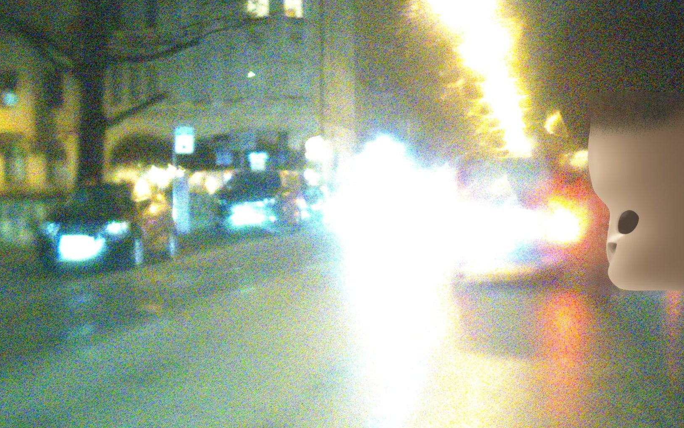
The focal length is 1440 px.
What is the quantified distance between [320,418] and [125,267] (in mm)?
16160

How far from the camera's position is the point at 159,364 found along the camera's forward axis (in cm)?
1210

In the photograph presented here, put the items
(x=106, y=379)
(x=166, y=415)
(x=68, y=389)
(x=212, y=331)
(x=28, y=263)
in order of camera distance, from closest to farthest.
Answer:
(x=166, y=415) < (x=68, y=389) < (x=106, y=379) < (x=212, y=331) < (x=28, y=263)

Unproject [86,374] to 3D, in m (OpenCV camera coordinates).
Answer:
(-2.03, 1.27, 11.38)

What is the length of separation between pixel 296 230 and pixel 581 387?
2962 centimetres

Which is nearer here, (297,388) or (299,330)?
(297,388)

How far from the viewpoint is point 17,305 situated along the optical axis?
748 inches

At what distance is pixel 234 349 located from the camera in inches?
519

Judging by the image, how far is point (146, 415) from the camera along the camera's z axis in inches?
363

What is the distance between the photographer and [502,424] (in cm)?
933

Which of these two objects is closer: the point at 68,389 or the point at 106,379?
the point at 68,389

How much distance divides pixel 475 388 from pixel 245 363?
7.50 feet

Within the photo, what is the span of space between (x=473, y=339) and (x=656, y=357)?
208 cm

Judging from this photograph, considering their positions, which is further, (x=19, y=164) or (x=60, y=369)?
(x=19, y=164)

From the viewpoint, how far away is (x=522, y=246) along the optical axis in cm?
2132

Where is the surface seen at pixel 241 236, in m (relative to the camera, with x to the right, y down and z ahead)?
(-2.82, 0.62, 40.36)

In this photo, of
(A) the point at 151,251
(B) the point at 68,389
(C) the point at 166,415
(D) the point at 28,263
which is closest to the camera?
(C) the point at 166,415

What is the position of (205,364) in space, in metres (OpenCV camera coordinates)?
(-1.15, 1.26, 12.14)

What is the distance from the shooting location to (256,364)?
1203cm

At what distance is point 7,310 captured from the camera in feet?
60.7

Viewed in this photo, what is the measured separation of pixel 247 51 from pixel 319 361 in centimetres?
5534

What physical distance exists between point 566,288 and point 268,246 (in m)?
19.6

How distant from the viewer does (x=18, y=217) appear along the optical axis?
33.6m
